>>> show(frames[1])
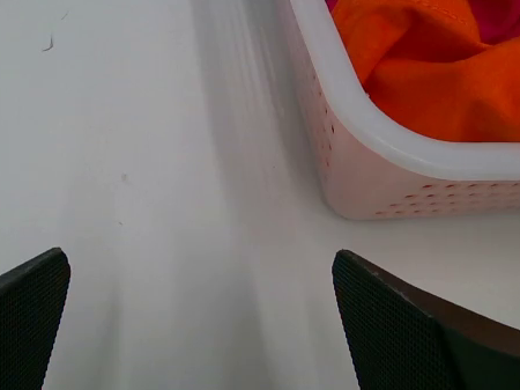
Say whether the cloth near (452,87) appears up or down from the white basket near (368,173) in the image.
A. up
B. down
A
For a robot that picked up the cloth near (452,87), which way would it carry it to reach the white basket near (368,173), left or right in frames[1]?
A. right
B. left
B
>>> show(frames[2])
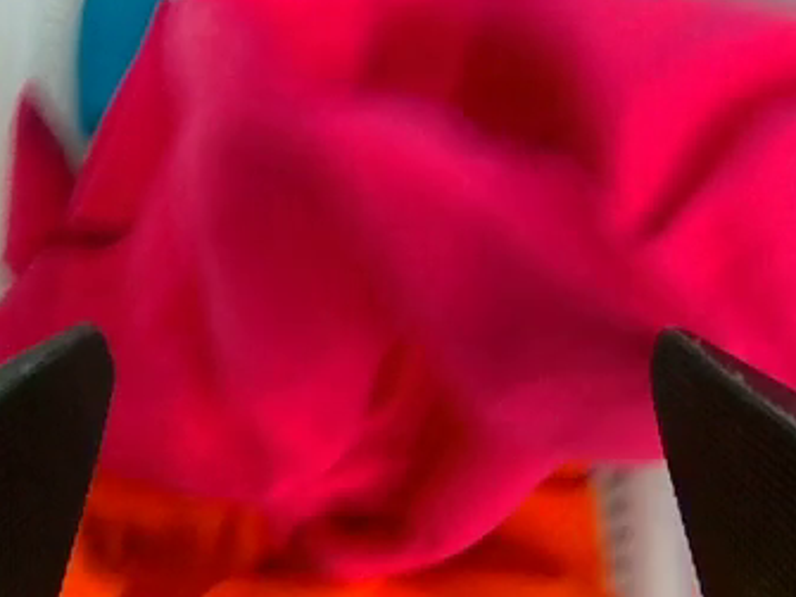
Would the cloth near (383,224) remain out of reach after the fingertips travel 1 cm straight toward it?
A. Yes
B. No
A
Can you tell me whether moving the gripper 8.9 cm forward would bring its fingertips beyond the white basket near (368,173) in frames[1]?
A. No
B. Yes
B
